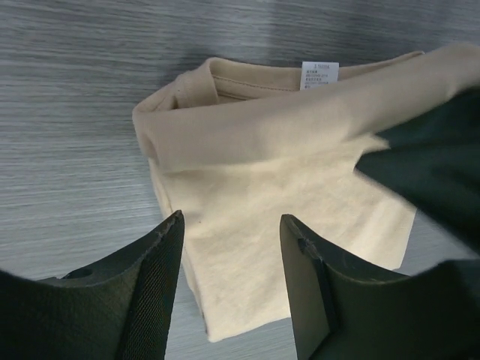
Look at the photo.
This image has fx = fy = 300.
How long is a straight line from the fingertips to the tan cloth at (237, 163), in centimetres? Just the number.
2.8

